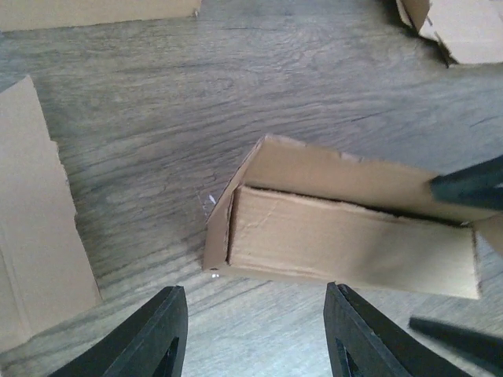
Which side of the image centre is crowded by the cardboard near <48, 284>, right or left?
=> Left.
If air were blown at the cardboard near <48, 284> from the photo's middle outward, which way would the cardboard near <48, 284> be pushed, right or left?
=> Left.
